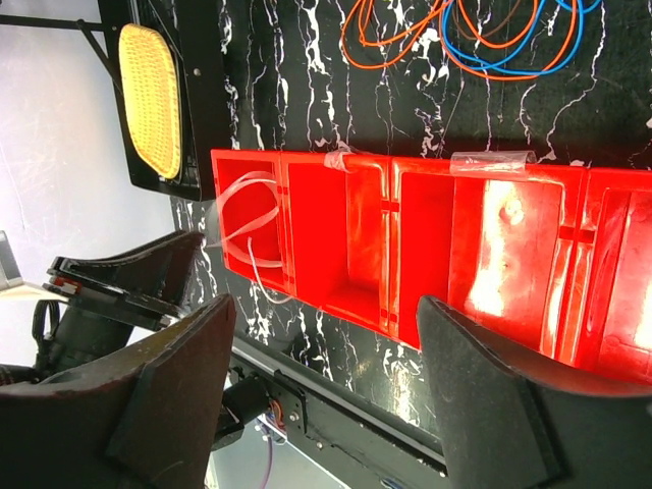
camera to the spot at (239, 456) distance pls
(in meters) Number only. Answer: 0.801
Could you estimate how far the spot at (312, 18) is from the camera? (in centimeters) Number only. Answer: 39.5
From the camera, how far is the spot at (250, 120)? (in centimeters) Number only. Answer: 50.5
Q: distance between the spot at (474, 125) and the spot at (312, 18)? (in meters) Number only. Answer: 0.204
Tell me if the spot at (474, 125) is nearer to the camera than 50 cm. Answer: yes
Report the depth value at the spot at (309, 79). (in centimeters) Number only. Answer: 41.8
